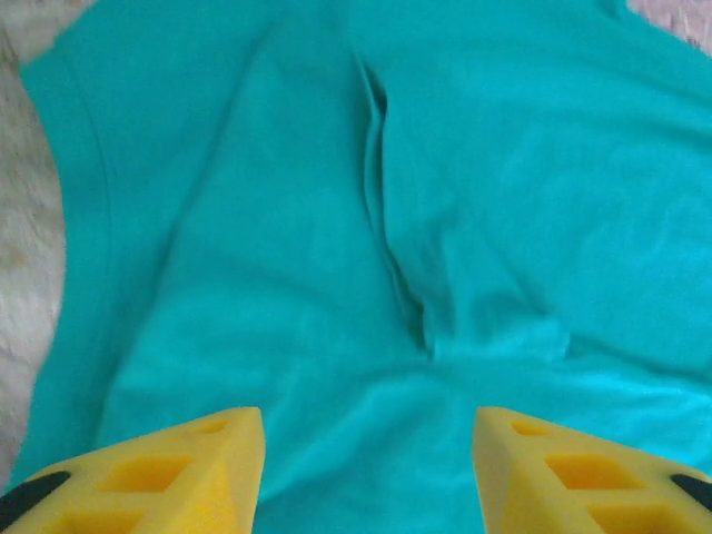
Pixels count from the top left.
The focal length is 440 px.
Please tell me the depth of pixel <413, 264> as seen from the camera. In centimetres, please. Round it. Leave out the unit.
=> 19
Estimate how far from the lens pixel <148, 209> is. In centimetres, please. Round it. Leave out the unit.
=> 17
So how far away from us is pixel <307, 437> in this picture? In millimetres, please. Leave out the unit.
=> 184
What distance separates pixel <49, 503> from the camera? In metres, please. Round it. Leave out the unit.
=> 0.06
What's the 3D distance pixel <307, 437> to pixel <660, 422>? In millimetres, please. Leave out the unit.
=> 184
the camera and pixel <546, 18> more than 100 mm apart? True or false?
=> true
